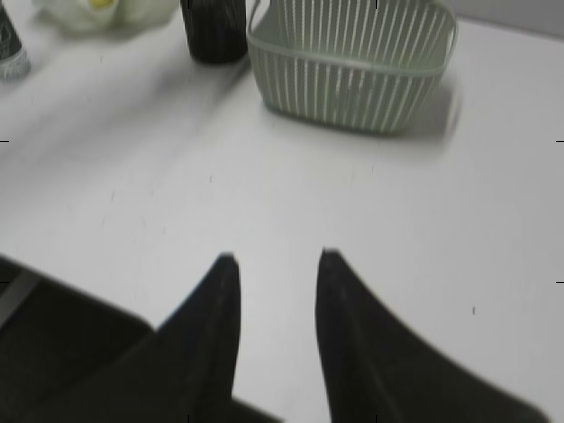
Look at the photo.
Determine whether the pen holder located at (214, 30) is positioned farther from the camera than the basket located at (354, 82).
Yes.
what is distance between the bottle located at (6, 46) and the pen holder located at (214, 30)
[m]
About 0.235 meters.
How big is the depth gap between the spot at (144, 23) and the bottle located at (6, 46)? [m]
About 0.102 meters.
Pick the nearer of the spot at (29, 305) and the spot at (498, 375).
The spot at (498, 375).
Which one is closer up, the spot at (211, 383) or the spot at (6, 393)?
The spot at (211, 383).
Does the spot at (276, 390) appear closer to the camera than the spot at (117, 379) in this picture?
No.
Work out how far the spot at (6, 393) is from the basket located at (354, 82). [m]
About 0.992 meters.
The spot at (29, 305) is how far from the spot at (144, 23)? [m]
About 0.790 meters.
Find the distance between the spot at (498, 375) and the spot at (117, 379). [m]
About 0.332 meters.
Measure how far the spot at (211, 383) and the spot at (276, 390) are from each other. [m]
About 0.266 meters.
